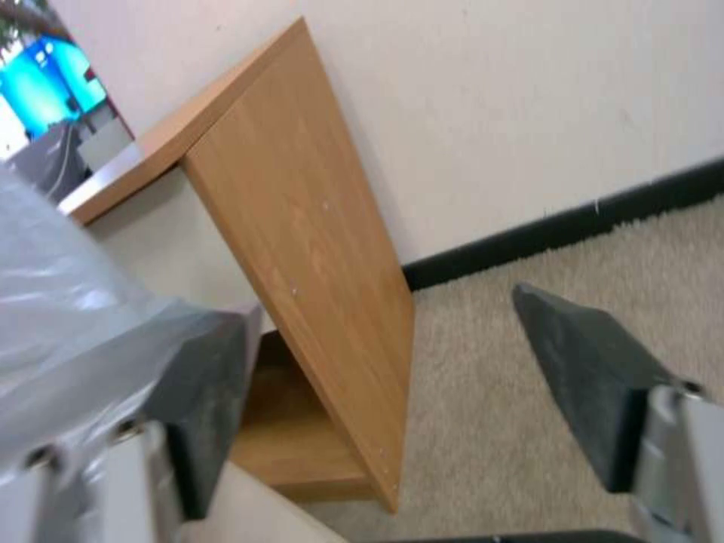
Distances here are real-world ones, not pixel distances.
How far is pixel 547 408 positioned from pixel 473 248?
29.4cm

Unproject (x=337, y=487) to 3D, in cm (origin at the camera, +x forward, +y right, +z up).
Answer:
(55.1, -3.8, -24.1)

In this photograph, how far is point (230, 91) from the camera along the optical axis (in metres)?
0.363

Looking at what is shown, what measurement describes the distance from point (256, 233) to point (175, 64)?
45.2 cm

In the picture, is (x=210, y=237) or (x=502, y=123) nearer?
(x=210, y=237)

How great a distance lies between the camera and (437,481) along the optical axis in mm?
529

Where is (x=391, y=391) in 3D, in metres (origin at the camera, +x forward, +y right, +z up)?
(0.579, 0.044, -0.139)

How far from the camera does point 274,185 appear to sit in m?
0.401

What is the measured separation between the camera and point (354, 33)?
1.934 ft

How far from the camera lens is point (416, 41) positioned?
582 mm

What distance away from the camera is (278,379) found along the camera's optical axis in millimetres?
710

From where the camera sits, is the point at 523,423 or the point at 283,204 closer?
the point at 283,204

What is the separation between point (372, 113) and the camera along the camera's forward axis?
648mm

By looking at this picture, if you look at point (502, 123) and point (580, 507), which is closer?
point (580, 507)

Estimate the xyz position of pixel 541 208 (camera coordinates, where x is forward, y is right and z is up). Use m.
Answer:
(0.691, 0.337, 0.092)

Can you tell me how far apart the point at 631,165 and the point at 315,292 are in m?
0.575

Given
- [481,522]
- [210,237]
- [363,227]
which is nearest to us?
[210,237]

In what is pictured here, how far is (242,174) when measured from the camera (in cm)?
35.8

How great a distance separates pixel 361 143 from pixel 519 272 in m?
0.353

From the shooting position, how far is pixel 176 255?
0.377 metres

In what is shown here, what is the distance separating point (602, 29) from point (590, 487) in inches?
18.98

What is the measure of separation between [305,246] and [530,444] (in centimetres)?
36.5

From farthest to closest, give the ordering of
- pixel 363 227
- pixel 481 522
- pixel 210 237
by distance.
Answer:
pixel 363 227
pixel 481 522
pixel 210 237
